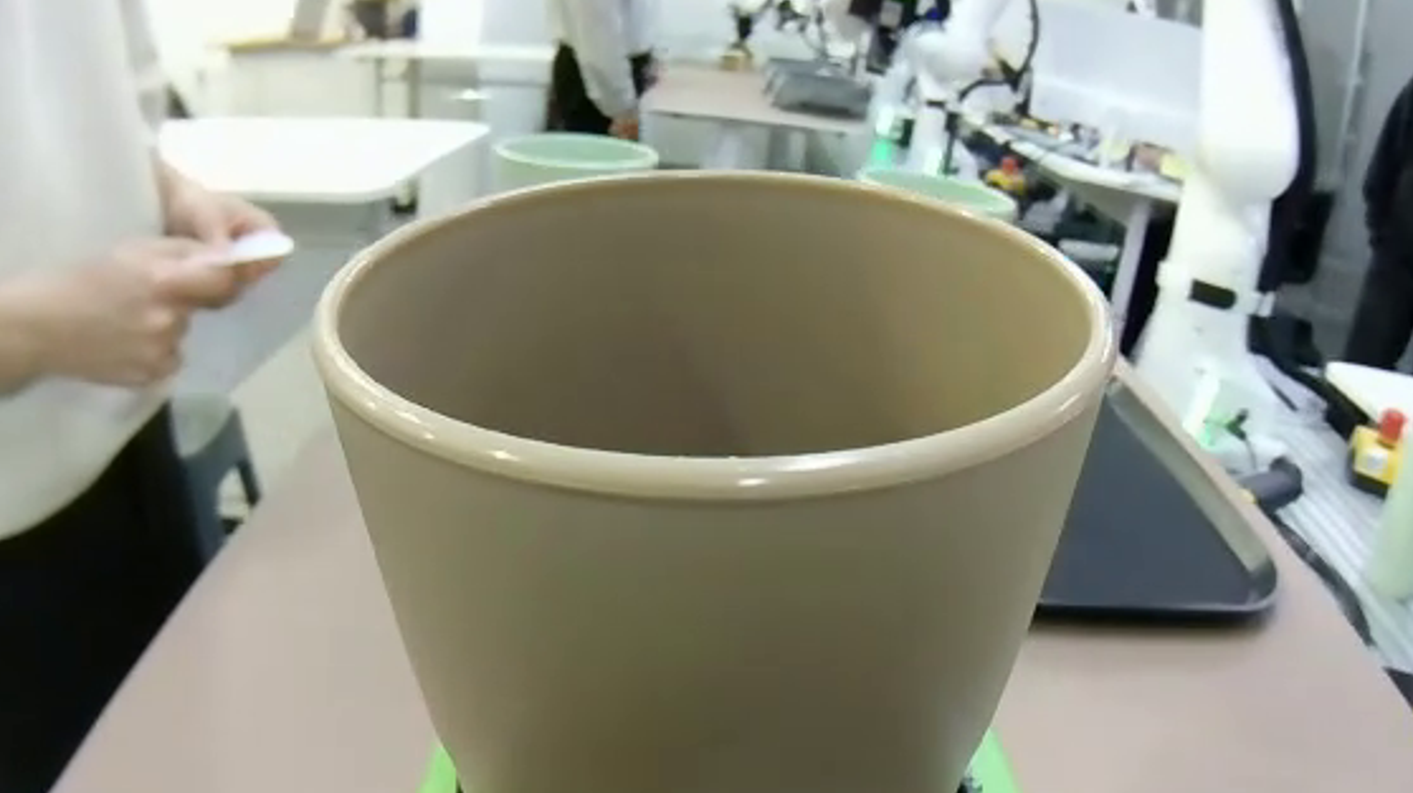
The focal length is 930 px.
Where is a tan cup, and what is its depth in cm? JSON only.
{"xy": [755, 396], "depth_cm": 12.9}
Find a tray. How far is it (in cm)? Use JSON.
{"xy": [1161, 548], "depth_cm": 46.6}
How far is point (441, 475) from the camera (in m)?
0.065
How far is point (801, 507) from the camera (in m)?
0.060
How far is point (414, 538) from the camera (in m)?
0.072
